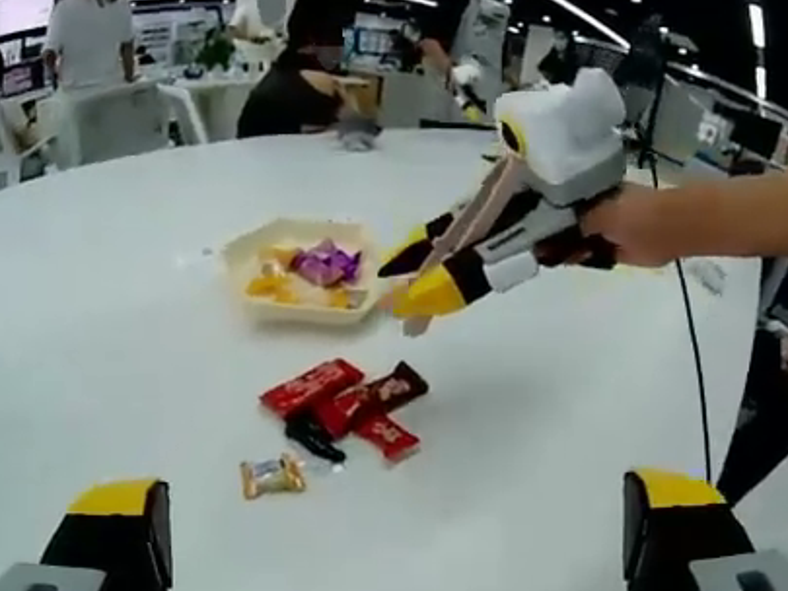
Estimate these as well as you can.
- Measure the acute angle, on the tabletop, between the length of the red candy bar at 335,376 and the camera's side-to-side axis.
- 44 degrees
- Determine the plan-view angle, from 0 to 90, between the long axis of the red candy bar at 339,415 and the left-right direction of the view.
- 38 degrees
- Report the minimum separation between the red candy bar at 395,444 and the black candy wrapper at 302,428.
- 23 mm
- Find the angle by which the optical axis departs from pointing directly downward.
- 57 degrees
